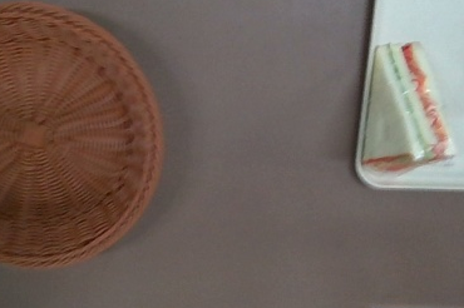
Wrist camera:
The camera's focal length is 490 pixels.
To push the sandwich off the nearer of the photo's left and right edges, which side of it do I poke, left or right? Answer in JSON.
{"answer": "left"}
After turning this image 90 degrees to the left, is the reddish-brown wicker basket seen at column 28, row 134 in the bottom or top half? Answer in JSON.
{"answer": "bottom"}
